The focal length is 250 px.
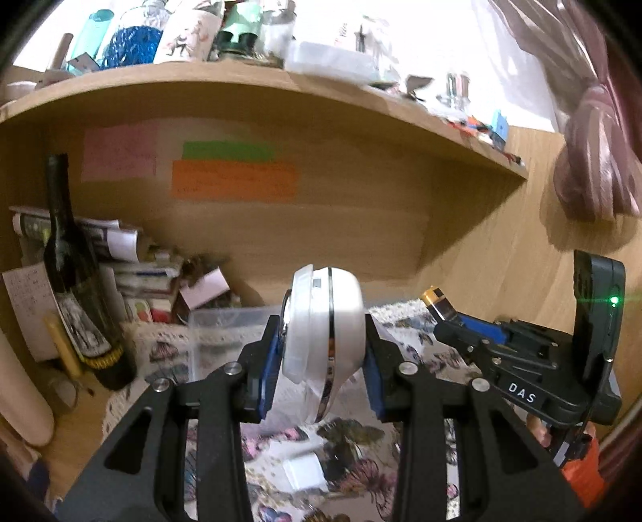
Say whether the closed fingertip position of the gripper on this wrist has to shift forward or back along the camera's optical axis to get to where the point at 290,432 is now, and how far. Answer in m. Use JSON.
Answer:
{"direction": "forward", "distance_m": 0.101}

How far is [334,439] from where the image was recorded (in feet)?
0.760

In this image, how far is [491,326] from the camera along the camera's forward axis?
0.170 metres

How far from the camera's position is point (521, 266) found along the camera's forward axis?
1.042 feet

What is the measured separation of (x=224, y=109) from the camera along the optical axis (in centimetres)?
23.9

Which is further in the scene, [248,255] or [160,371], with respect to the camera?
[248,255]

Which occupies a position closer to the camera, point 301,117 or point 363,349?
point 363,349

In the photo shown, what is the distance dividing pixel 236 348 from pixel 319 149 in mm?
344

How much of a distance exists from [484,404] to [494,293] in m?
0.418

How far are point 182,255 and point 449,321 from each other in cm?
39.4

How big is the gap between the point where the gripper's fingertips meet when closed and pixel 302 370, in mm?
45

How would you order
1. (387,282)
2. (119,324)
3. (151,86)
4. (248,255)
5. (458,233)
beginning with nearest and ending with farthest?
(151,86) < (119,324) < (248,255) < (458,233) < (387,282)

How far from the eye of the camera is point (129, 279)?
0.240 metres

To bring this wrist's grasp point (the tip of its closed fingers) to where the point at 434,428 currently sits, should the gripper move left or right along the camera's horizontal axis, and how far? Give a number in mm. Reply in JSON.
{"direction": "right", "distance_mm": 29}

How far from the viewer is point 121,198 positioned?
0.288 metres

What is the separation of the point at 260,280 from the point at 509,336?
397 millimetres

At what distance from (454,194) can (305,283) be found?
477 millimetres

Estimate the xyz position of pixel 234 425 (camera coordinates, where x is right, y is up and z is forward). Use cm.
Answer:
(-2.4, -4.5, 5.3)

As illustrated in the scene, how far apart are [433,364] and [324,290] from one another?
0.370 m

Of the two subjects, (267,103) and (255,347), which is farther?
(267,103)

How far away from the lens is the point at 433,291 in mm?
202

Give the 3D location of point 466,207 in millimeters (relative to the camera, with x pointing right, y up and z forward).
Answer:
(293, 103, 429)

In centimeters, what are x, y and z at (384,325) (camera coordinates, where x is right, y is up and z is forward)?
(12.5, -12.9, 45.9)

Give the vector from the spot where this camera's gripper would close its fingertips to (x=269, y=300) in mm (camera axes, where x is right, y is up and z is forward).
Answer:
(-100, -47, 337)

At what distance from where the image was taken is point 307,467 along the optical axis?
170 mm

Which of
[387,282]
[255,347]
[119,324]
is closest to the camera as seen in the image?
[255,347]

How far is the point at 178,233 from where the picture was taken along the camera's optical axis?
1.160 ft
